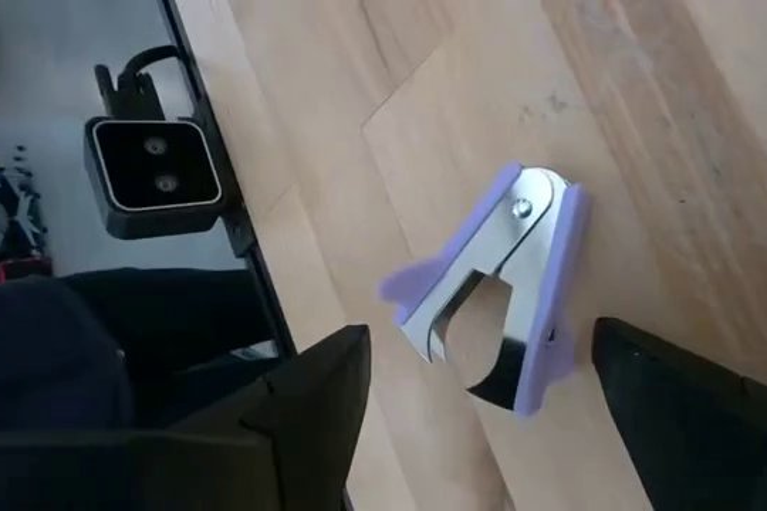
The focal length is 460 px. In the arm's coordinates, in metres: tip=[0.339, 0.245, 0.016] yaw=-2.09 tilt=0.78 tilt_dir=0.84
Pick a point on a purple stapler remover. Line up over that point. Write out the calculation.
Purple stapler remover: pixel (547, 277)
Spot straight below the gripper: (517, 322)
Gap right in the picture ~ 0.013 m
Gap up in the picture ~ 0.017 m
Picture right, in the arm's axes = (cos(yaw), sin(yaw)) = (cos(-2.09), sin(-2.09)) = (-0.496, -0.868)
Picture up, in the arm's axes = (-sin(yaw), cos(yaw)) = (0.868, -0.496)
Move = gap right * picture right + gap up * picture up = 0.013 * (-0.496, -0.868) + 0.017 * (0.868, -0.496) = (0.008, -0.020) m
New position = tip + move = (0.339, 0.245) + (0.008, -0.020) = (0.347, 0.225) m
Distance to move = sqrt(0.008**2 + (-0.020)**2) = 0.022 m
Lined up before moving (within 0.02 m)? 0.022 >= 0.02, so no
